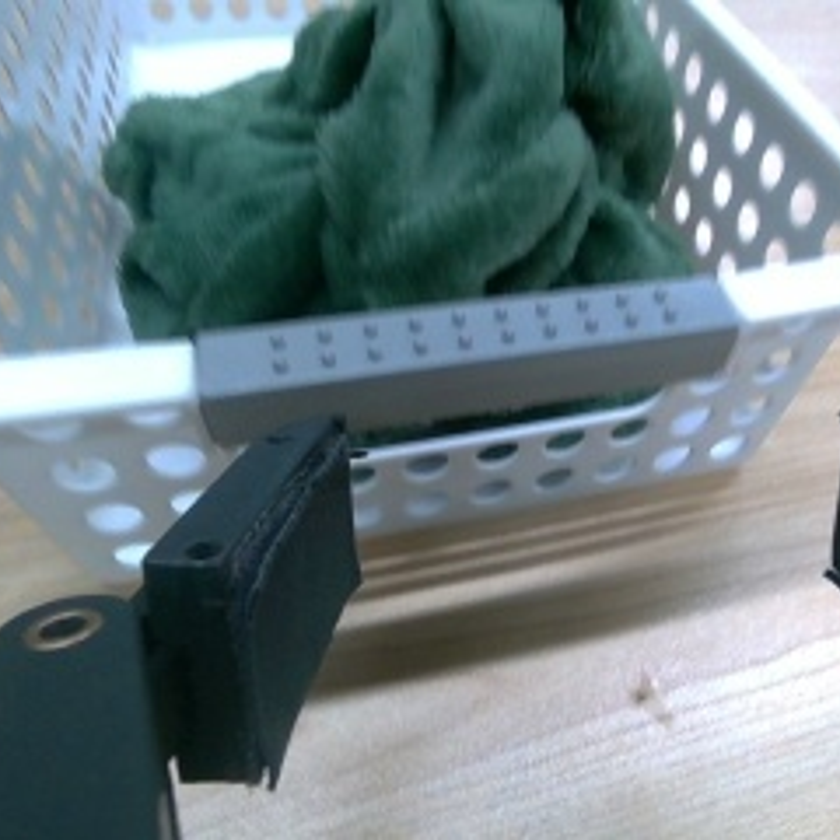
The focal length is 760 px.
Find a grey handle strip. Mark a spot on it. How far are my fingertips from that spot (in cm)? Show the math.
Where the fingertips would meet: pixel (583, 470), depth ≈ 11.4 cm
Grey handle strip: pixel (390, 369), depth ≈ 10.7 cm
Forward = object depth − fingertip depth = 10.7 − 11.4 = -0.7 cm
Right of the fingertips ≈ -2.8 cm
Down from the fingertips ≈ -1.5 cm
Straight-line distance = √(forward² + right² + down²) = √((-0.7)² + (-2.8)² + (-1.5)²) = 3.3 cm
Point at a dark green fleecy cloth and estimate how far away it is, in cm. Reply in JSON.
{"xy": [428, 166], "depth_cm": 13.9}
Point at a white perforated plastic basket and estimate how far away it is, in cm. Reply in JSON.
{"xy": [1, 400], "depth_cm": 10.0}
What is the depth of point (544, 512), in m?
0.180
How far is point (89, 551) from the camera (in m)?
0.144
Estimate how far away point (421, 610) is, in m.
0.162
